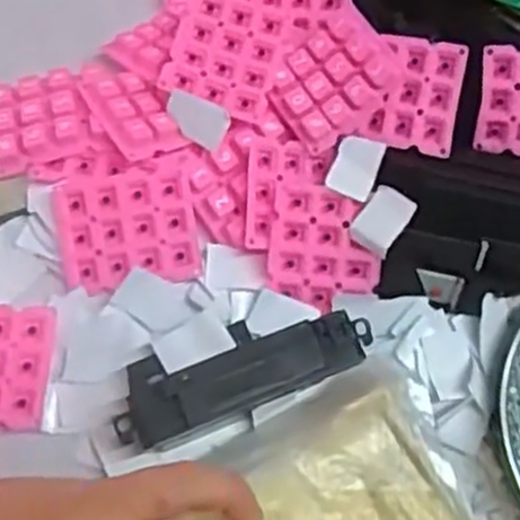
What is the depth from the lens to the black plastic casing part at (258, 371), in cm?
33.7
